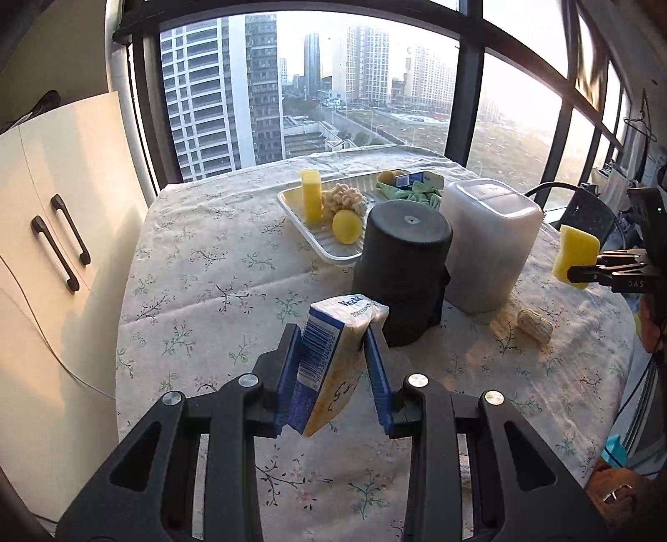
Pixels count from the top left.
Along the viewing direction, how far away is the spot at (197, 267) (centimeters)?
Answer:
30.8 centimeters
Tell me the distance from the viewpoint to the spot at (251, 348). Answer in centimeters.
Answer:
22.9 centimeters
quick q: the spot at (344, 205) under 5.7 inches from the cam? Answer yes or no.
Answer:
No
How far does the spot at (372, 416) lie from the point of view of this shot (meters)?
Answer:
0.183 meters
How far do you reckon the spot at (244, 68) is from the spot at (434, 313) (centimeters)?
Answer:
84.7 centimeters
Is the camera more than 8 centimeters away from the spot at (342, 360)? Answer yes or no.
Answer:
Yes
